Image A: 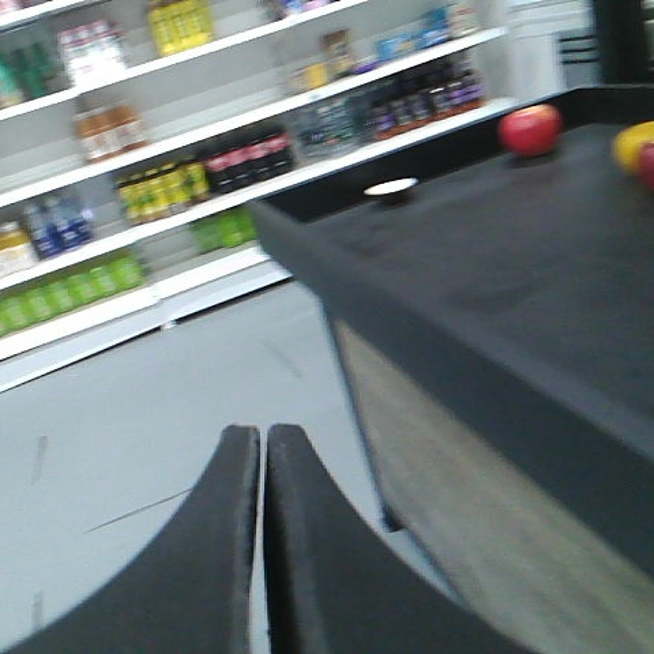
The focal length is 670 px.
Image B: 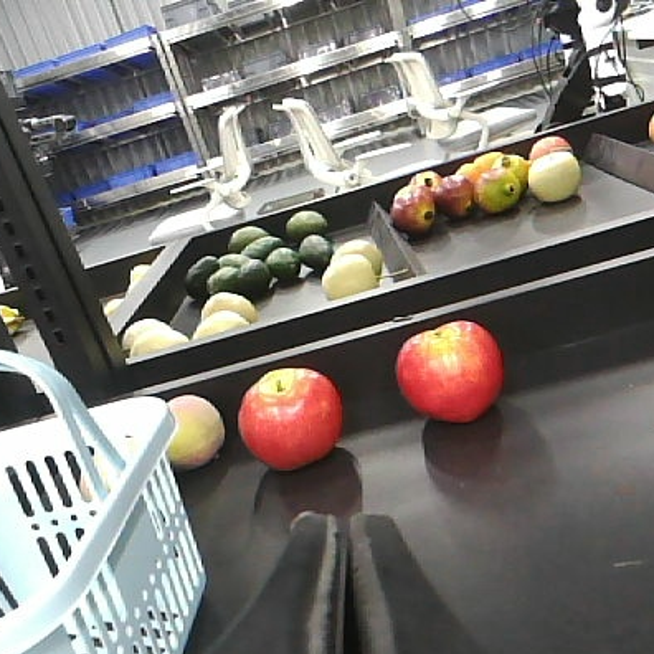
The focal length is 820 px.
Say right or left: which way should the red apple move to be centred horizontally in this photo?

Left.

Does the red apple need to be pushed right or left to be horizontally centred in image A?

Left.

